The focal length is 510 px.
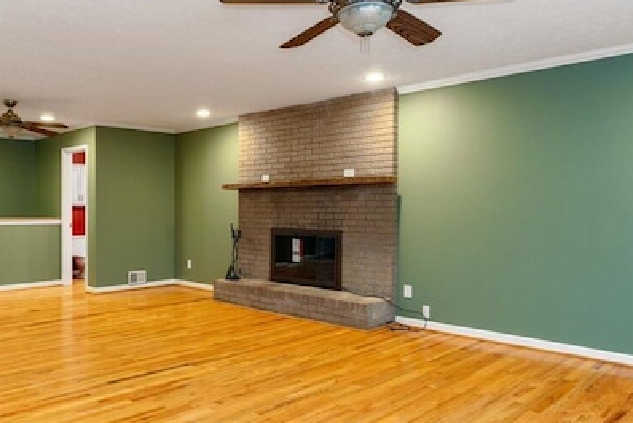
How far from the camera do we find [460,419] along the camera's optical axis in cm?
301

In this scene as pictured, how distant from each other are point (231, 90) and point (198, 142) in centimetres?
245

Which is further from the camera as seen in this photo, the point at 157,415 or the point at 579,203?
the point at 579,203

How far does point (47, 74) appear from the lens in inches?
175

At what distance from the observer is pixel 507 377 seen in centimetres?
379

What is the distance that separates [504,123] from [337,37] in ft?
6.24

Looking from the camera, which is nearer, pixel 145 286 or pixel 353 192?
pixel 353 192

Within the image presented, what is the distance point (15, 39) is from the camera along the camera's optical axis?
3501 mm

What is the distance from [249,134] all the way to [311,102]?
106 cm

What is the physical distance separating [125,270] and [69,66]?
3702 mm

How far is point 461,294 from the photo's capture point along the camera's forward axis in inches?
197

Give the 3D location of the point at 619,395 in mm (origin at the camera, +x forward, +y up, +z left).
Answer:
(3507, -1170, -1909)

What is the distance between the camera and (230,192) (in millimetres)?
7087

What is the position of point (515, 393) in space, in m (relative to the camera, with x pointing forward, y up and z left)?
(3.47, -1.17, -1.26)

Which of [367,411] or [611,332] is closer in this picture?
[367,411]

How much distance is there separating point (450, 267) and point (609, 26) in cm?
235

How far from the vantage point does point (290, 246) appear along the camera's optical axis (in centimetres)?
633

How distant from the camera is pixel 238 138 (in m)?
6.87

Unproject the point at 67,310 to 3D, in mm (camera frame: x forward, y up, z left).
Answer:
(5672, -1144, 2884)

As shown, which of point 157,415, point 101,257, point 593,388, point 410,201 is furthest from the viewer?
point 101,257

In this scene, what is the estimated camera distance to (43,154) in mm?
8238

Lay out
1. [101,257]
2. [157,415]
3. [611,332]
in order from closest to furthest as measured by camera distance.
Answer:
1. [157,415]
2. [611,332]
3. [101,257]

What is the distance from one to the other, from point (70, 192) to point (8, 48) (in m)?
4.30
